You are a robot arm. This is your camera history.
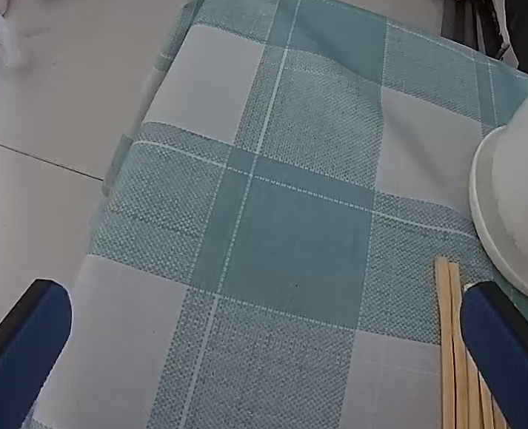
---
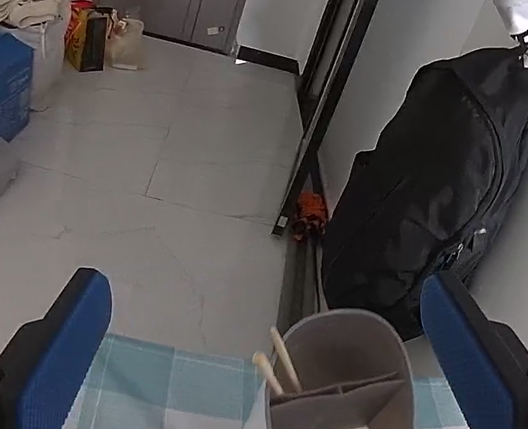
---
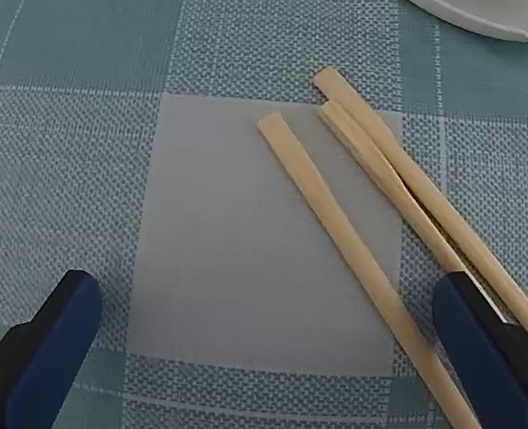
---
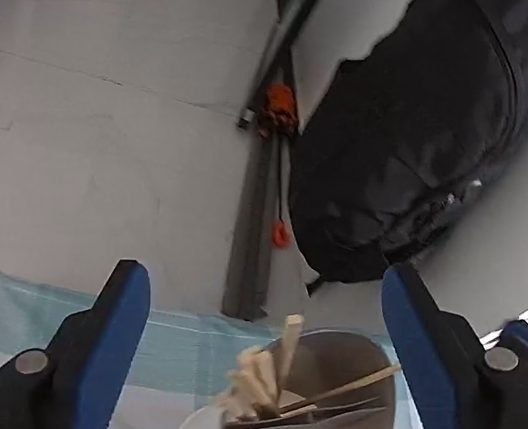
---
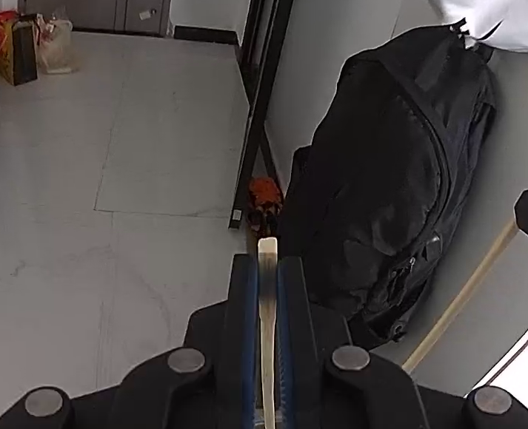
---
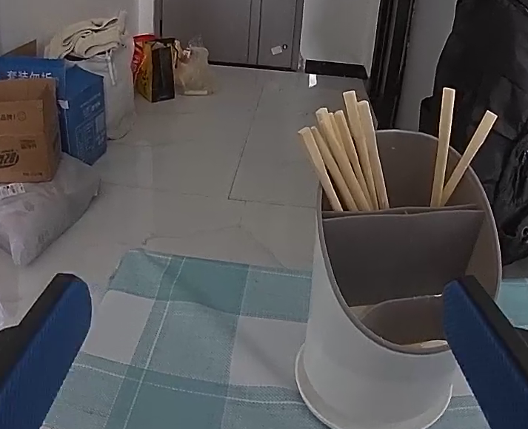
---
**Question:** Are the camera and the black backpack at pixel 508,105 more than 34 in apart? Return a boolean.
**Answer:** false

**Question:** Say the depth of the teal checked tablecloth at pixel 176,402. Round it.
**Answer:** 12 in

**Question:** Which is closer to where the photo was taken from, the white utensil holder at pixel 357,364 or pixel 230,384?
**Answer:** the white utensil holder at pixel 357,364

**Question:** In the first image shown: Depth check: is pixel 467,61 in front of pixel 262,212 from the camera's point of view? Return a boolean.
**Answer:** false

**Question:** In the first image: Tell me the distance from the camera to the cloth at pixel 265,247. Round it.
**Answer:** 8 in

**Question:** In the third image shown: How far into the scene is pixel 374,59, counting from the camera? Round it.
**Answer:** 5 in

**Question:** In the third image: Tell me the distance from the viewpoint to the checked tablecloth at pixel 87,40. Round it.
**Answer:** 5 in

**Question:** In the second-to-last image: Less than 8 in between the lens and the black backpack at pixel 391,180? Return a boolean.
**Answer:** false

